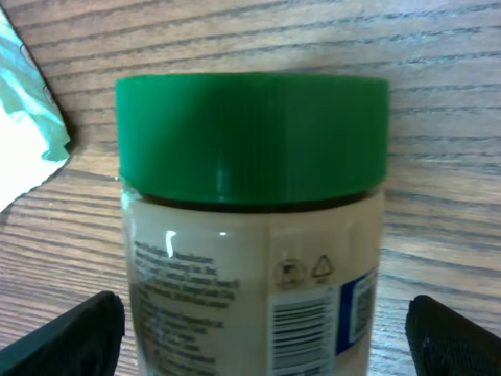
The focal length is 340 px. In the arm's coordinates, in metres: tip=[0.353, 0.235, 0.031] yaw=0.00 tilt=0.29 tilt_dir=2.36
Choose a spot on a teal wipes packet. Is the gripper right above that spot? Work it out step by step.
Teal wipes packet: pixel (2, 136)
Spot straight below the gripper: (287, 255)
Offset right in the picture: about -0.100 m
Offset up in the picture: about 0.046 m
Picture right, in the arm's axes = (cos(yaw), sin(yaw)) = (cos(0.00), sin(0.00)) = (1.000, 0.000)
Picture up, in the arm's axes = (-sin(yaw), cos(yaw)) = (0.000, 1.000)
Move = offset right * picture right + offset up * picture up = -0.100 * (1.000, 0.000) + 0.046 * (0.000, 1.000) = (-0.100, 0.046) m
New position = tip + move = (0.353, 0.235) + (-0.100, 0.046) = (0.253, 0.281) m
Distance to move = sqrt((-0.100)^2 + 0.046^2) = 0.110 m
Lined up (within 0.02 m)? 0.110 >= 0.02, so no
